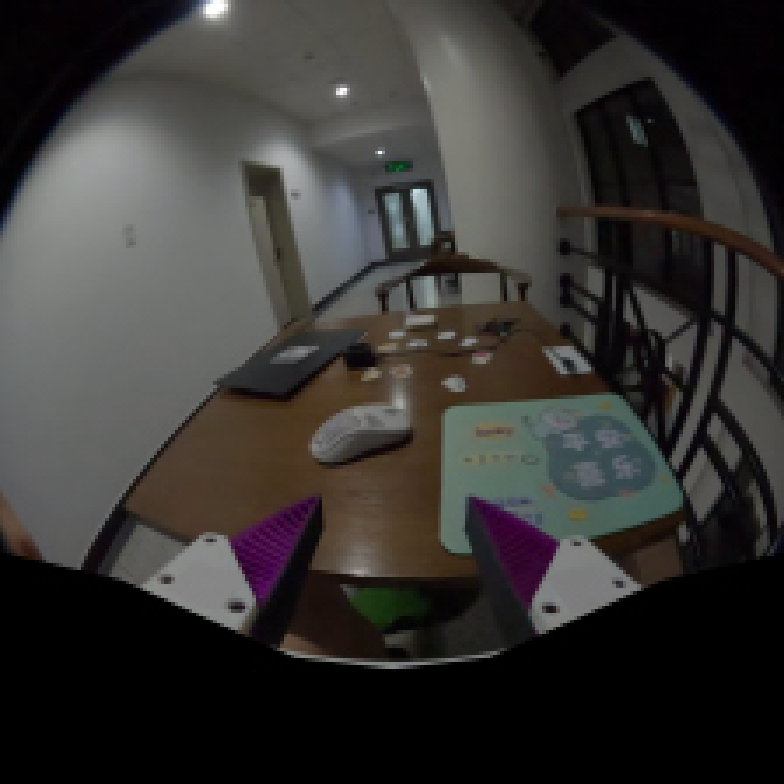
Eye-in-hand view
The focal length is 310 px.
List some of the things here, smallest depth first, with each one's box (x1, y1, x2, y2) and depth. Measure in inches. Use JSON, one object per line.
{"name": "green mouse pad", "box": [441, 396, 682, 553], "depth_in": 10.4}
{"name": "white computer mouse", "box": [312, 406, 413, 466], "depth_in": 13.5}
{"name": "white card", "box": [542, 346, 592, 374], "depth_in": 19.1}
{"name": "small black box", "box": [343, 343, 374, 371], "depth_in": 21.8}
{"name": "black laptop", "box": [217, 329, 364, 399], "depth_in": 23.3}
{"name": "white card", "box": [270, 346, 318, 364], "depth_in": 25.6}
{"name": "wooden chair", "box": [374, 256, 532, 312], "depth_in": 54.0}

